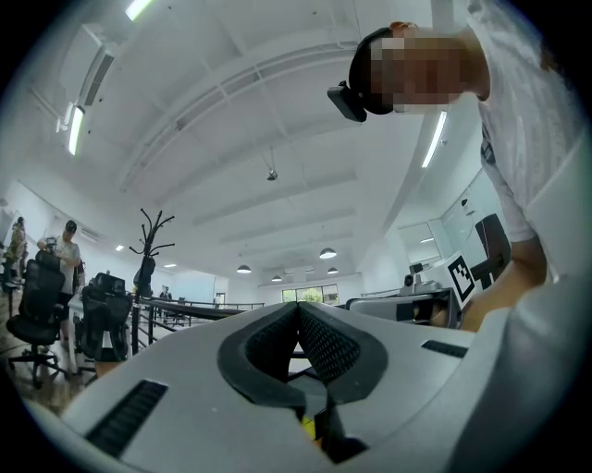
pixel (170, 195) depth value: 9.7 feet
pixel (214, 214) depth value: 12.8 feet
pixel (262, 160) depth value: 8.6 feet
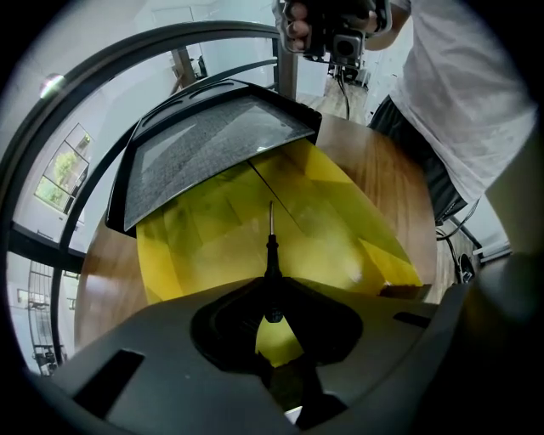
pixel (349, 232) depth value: 0.5 feet
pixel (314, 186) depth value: 0.6 feet
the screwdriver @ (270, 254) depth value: 0.4 feet
